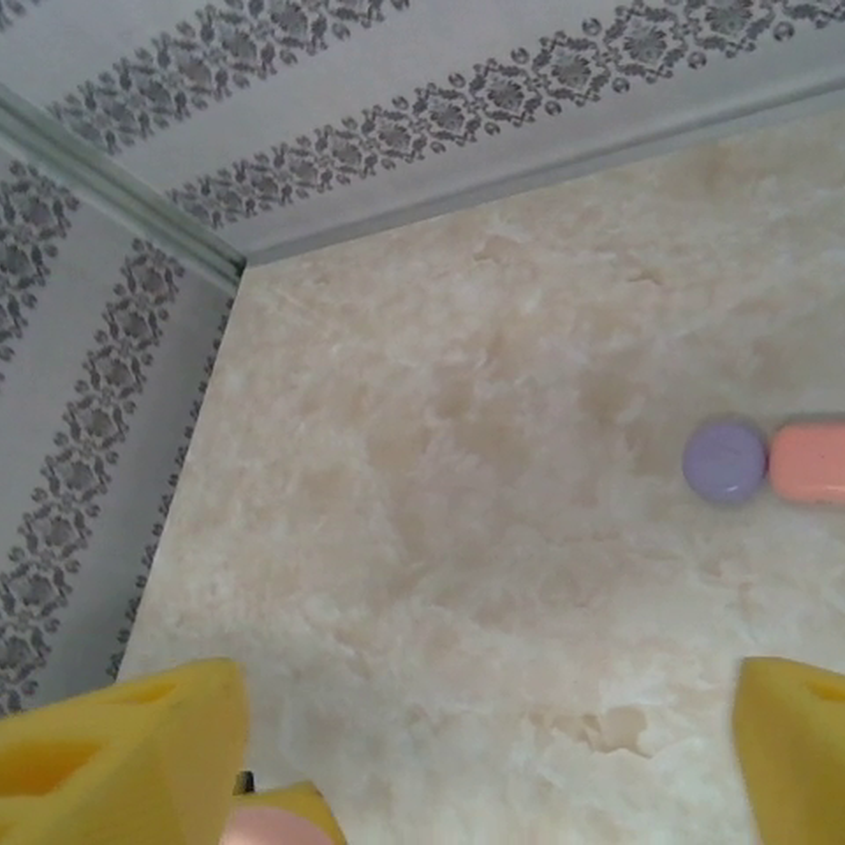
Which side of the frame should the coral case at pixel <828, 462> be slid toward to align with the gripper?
left
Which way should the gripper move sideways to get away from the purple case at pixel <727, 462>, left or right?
left
